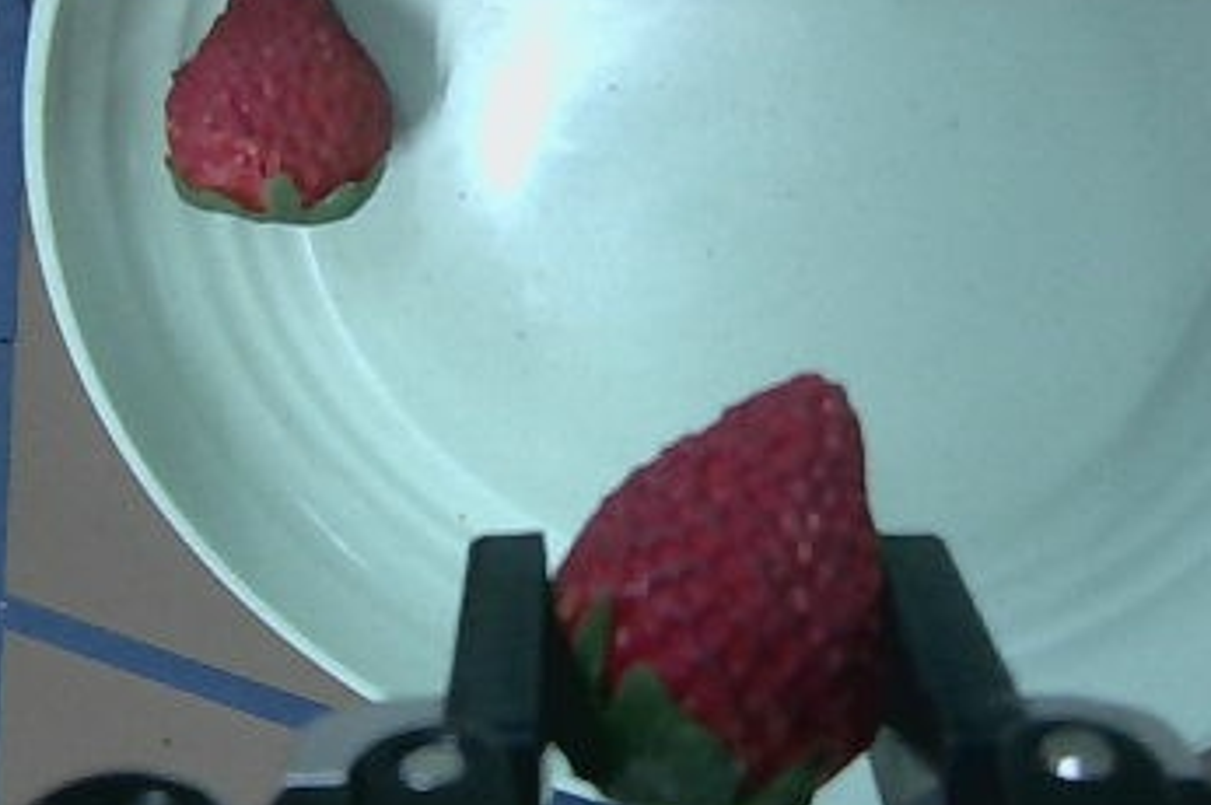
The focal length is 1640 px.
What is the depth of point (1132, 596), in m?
0.239
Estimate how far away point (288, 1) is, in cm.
21.7
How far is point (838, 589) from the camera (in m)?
0.132
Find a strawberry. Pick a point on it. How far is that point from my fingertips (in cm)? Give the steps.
Where the fingertips would meet: pixel (712, 627), depth ≈ 15.9 cm
Strawberry: pixel (719, 593), depth ≈ 13.0 cm
Forward = object depth - fingertip depth = 13.0 - 15.9 = -2.9 cm
Right of the fingertips ≈ -0.2 cm
Down from the fingertips ≈ -1.0 cm
Distance = √(forward² + right² + down²) = √((-2.9)² + (-0.2)² + (-1.0)²) = 3.1 cm
